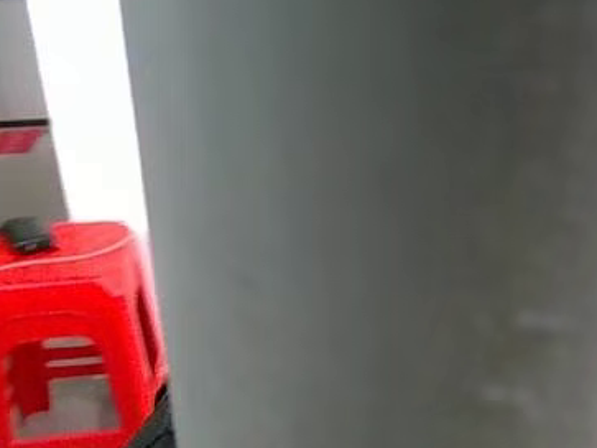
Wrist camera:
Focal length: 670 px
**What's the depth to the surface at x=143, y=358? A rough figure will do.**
1125 mm

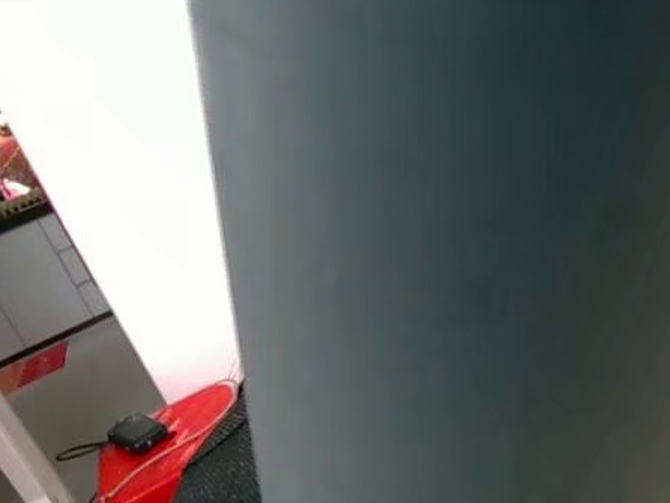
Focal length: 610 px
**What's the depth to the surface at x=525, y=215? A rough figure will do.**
41 mm

